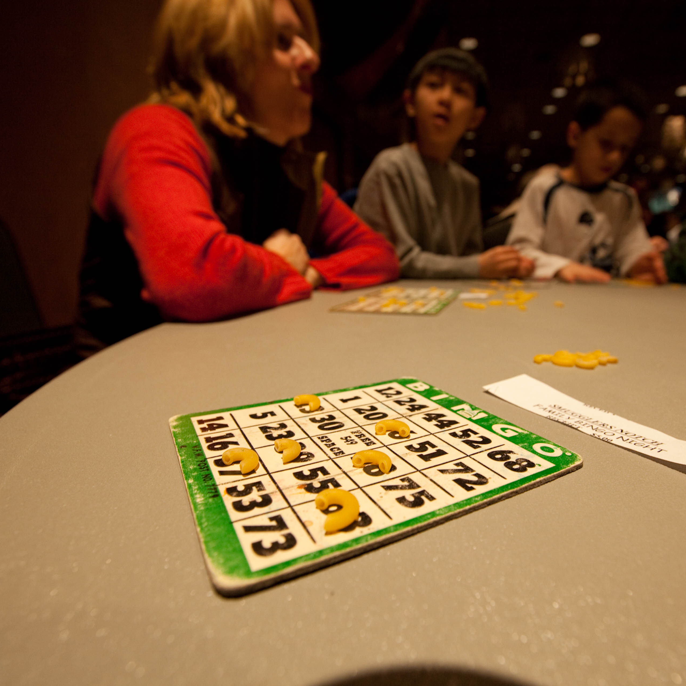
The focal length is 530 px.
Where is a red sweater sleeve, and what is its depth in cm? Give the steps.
Pixel: (182, 222)
Edge pixels: (116, 123), (244, 311)
Size in the image = √((244 − 116)² + (311 − 123)²) = 227 px
True size ≈ 26.1 cm
Distance = focal length × true size / size in the image = 530 × 26.1 / 227 = 60.9 cm
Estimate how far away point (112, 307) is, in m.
0.701
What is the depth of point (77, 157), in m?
1.197
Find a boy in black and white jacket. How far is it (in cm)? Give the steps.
Pixel: (591, 201)
Edge pixels: (577, 281), (609, 81)
Size in the image = √((609 − 577)² + (281 − 81)²) = 203 px
True size ≈ 50.2 cm
Distance = focal length × true size / size in the image = 530 × 50.2 / 203 = 131.1 cm
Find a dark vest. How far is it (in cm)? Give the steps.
Pixel: (238, 205)
Edge pixels: (79, 310), (322, 153)
Size in the image = √((322 − 79)² + (310 − 153)²) = 289 px
True size ≈ 41.6 cm
Distance = focal length × true size / size in the image = 530 × 41.6 / 289 = 76.3 cm
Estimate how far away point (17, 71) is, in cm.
111.3
